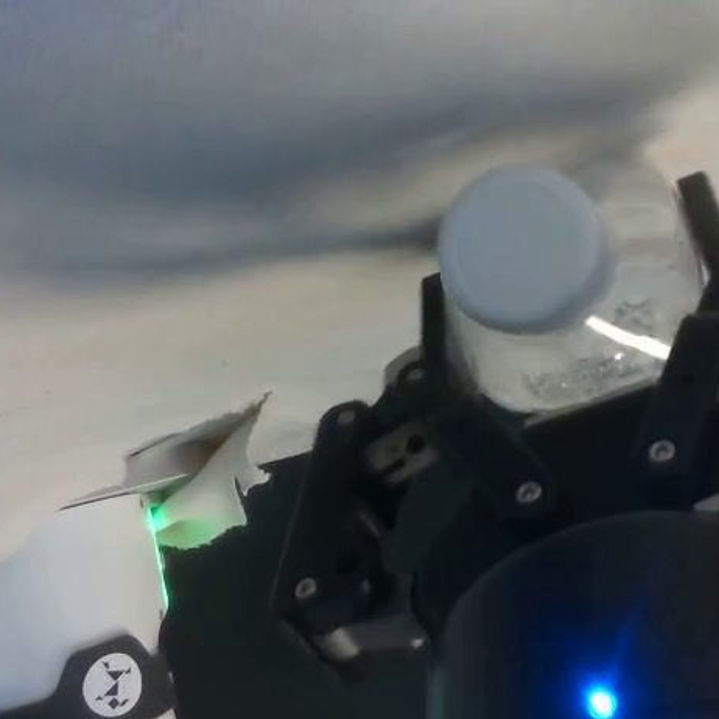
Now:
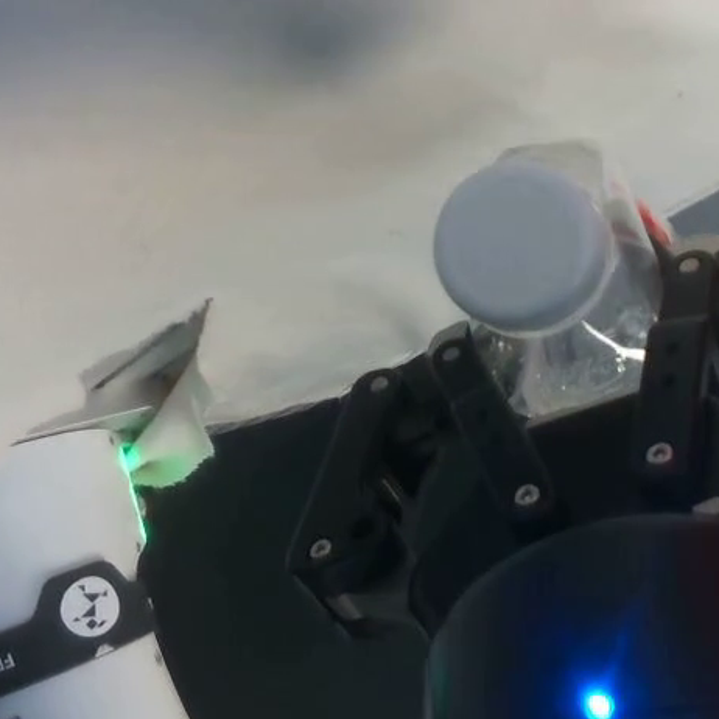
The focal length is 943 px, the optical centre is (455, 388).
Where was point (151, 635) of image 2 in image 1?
[170, 711]
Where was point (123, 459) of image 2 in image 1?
[151, 521]
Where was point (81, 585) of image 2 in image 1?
[105, 663]
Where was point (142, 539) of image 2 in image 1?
[164, 604]
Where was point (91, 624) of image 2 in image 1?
[112, 704]
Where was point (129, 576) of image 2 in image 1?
[152, 649]
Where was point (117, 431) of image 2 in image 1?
[146, 493]
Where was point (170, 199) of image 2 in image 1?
[266, 334]
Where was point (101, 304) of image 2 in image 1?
[166, 405]
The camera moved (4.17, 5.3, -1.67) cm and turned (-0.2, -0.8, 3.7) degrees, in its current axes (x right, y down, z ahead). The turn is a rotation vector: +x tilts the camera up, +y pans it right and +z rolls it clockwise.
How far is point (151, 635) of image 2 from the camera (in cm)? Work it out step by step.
Match in image 1: (170, 711)
Lens distortion: small
With the camera's turn undone = (170, 711) rotated by (0.2, 0.8, -3.7) degrees = (206, 723)
Shift in y = 723 - 635 = 88 px
Pixels from centre = 723 - 388 = 335 px
Depth = (focal length × move down - pixels from centre × move ahead) / shift = (943 × 5.3 - 335 × (-1.67)) / 88 = (4997.9 - (-559.45)) / 88 = 5557.35 / 88 = 63.2 cm
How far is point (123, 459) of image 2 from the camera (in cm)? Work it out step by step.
Match in image 1: (151, 521)
Lens distortion: small
With the camera's turn undone = (151, 521) rotated by (0.2, 0.8, -3.7) degrees = (175, 536)
Shift in y = 536 - 459 = 77 px
Pixels from centre = 536 - 388 = 148 px
Depth = (focal length × move down - pixels from centre × move ahead) / shift = (943 × 5.3 - 148 × (-1.67)) / 77 = (4997.9 - (-247.16)) / 77 = 5245.06 / 77 = 68.1 cm
